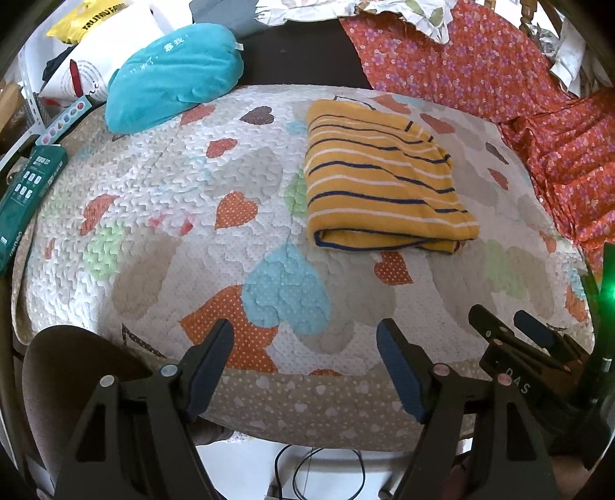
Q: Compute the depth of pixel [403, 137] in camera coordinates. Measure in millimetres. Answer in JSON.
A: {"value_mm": 282}
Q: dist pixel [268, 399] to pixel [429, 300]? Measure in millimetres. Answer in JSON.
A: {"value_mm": 189}
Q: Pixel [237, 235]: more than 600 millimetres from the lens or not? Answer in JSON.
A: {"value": false}
